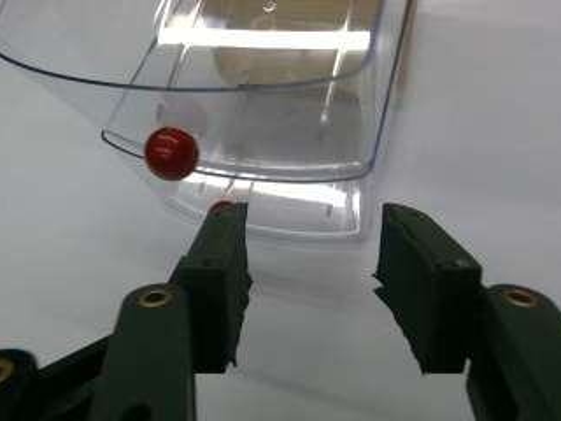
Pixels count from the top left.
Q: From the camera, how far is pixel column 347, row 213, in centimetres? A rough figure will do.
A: About 20 cm.
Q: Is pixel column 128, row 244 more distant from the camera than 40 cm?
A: no
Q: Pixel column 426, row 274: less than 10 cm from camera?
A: yes
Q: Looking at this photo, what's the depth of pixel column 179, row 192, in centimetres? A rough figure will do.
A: About 23 cm from the camera.
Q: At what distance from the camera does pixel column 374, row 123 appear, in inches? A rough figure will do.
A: Estimated at 10 in.
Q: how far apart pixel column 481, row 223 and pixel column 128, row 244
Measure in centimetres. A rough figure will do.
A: Roughly 18 cm.
